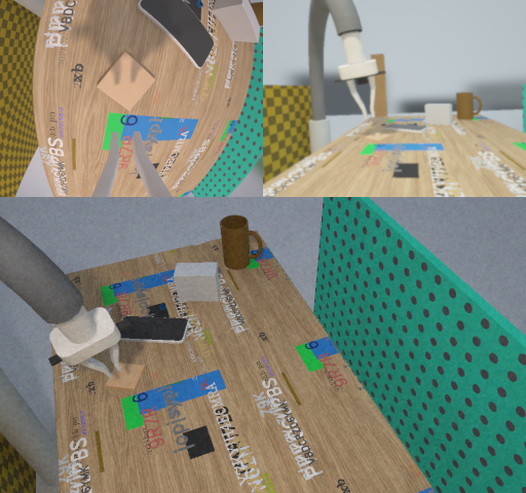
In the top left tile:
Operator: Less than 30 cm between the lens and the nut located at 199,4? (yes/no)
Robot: yes
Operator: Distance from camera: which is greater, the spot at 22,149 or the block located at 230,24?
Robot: the spot at 22,149
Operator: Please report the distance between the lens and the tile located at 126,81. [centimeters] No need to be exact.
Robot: about 16 cm
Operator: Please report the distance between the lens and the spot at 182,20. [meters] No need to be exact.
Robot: about 0.15 m
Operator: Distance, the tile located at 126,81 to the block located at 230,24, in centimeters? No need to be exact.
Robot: about 25 cm
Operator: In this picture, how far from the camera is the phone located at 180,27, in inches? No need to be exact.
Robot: about 6 in
